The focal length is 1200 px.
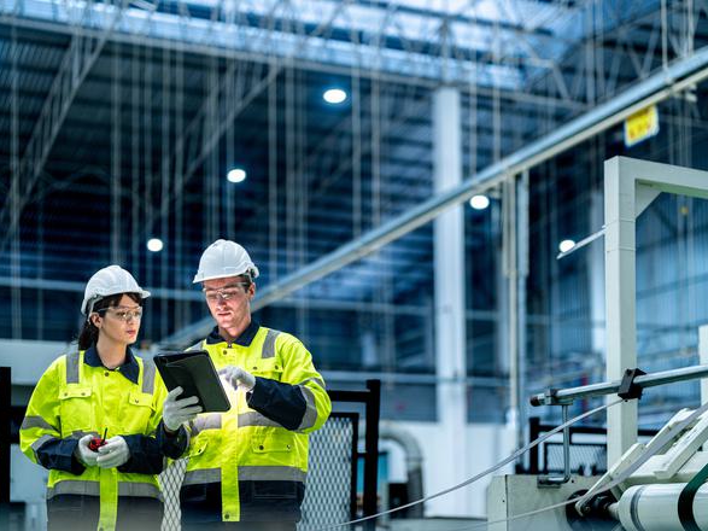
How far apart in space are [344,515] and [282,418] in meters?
1.60

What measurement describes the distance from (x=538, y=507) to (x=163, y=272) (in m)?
24.7

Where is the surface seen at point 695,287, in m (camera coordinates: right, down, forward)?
(7.94, 0.52, 28.00)

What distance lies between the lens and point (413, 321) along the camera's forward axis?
3775 centimetres

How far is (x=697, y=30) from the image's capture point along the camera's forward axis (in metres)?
22.6

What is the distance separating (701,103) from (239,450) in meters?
23.6

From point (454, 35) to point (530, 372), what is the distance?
376 inches

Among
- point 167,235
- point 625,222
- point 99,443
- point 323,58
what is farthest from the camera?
point 167,235

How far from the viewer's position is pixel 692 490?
4982 millimetres

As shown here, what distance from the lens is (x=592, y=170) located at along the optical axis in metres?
30.2

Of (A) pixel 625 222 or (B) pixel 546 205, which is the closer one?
(A) pixel 625 222

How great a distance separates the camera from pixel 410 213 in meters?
18.7

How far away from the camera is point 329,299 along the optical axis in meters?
36.2

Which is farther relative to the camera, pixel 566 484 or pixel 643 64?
pixel 643 64

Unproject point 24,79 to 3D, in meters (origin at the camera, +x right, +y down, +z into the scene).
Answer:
(-6.54, -3.70, 23.90)

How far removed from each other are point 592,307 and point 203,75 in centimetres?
1097

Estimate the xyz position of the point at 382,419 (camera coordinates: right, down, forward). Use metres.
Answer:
(0.63, 3.33, 26.06)

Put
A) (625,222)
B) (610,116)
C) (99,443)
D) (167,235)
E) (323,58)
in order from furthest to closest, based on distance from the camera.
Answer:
(167,235), (323,58), (610,116), (625,222), (99,443)

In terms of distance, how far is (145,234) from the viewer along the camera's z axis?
2849 centimetres

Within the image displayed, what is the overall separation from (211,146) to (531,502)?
69.0 feet

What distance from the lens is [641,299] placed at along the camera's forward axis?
29443 millimetres

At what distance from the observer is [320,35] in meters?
23.8

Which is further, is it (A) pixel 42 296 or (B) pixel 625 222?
(A) pixel 42 296
